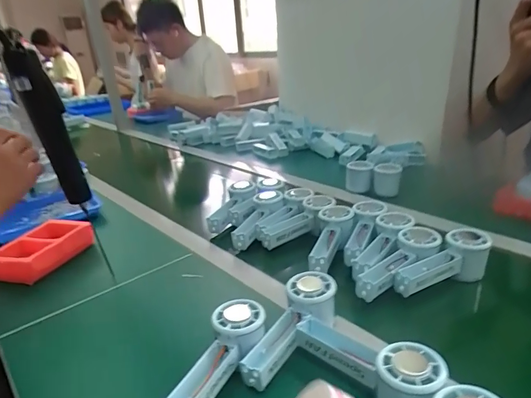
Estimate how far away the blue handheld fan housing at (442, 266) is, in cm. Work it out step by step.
Edge pixels: (395, 273), (490, 251)
Real size ≈ 13.4 cm
Size in the image = √((490 - 395)² + (273 - 251)²) = 98 px
Focal length ≈ 390 px
Distance from the camera = focal length · real size / size in the image = 390 · 13.4 / 98 = 53.3 cm
